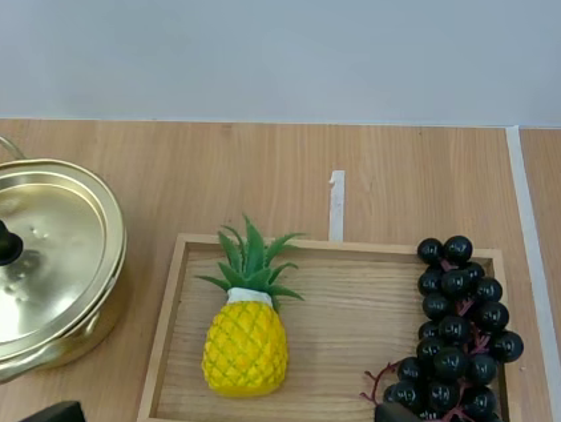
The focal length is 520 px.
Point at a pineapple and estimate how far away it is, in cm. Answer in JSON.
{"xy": [245, 360], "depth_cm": 32.9}
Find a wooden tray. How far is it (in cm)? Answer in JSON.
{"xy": [359, 316], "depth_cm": 40.1}
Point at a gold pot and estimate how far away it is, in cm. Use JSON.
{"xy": [37, 312], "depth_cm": 34.6}
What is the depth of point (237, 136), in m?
0.50
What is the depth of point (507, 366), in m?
0.36
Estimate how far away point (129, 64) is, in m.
0.46
